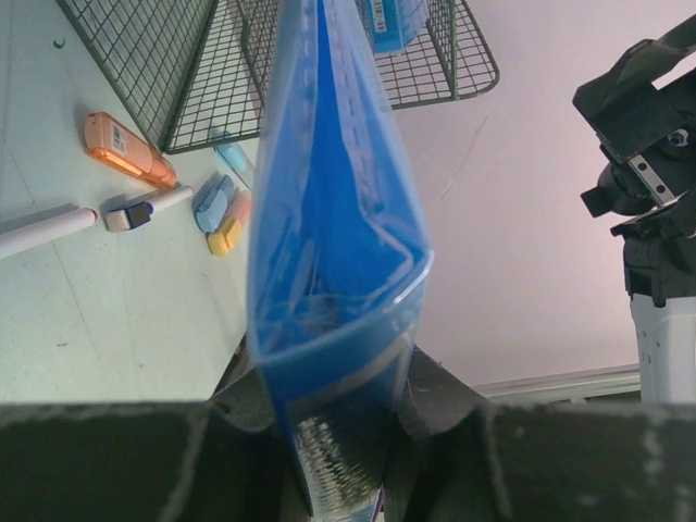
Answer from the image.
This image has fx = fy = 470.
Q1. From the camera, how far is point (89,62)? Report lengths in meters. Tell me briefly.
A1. Roughly 0.278 meters.

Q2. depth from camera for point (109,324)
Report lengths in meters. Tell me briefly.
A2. Depth: 0.256 meters.

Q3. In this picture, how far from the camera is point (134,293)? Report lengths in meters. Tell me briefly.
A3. Its depth is about 0.285 meters.

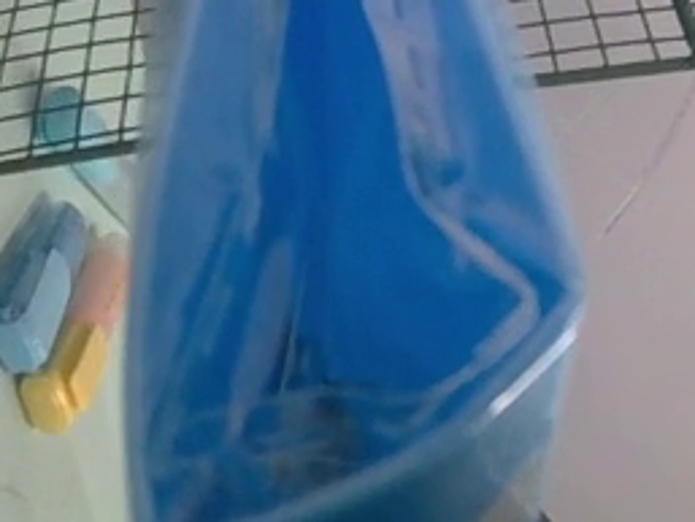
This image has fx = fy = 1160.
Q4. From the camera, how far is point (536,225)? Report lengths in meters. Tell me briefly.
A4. Roughly 0.075 meters.

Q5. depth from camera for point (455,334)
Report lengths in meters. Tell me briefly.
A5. Depth: 0.075 meters.

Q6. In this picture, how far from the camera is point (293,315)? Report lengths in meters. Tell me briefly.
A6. Its depth is about 0.076 meters.

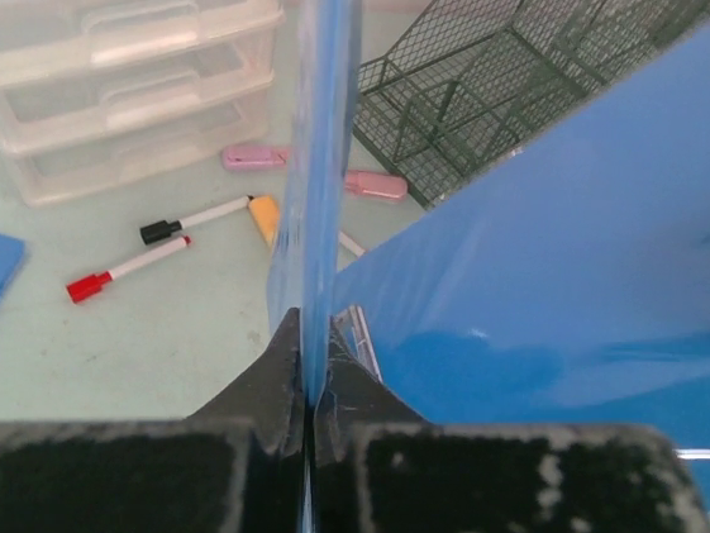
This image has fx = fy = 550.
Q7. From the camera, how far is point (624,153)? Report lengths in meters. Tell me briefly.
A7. Roughly 0.232 meters.

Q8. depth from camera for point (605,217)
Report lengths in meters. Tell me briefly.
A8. Depth: 0.233 meters.

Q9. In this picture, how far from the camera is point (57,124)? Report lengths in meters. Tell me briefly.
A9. Its depth is about 0.397 meters.

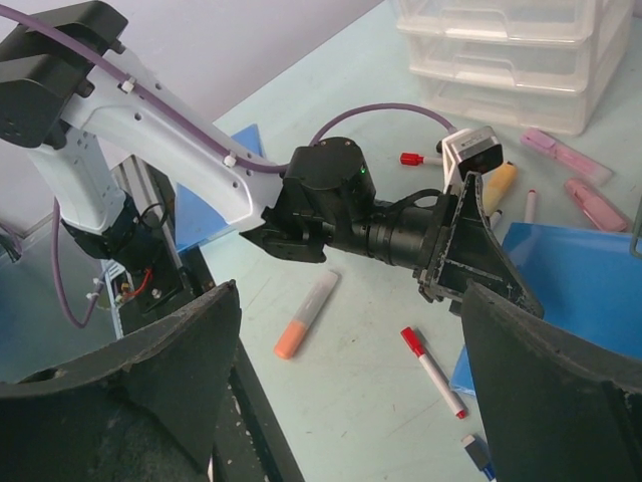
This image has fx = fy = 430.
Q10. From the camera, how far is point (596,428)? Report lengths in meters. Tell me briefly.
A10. Roughly 0.064 meters.

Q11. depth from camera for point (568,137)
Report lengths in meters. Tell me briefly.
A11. Depth: 0.514 meters.

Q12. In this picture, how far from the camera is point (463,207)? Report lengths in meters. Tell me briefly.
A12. Its depth is about 0.323 meters.

